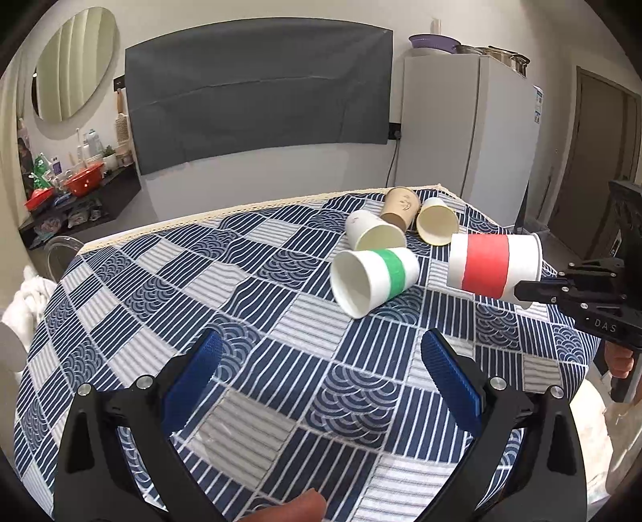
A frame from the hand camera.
Input: Which side of the image has the fridge seen at x=471, y=115 in it, right or left?
Output: right
Input: If the fridge seen at x=471, y=115 were slid straight up to the top edge of the photo, would it still be in the left half?
Output: no
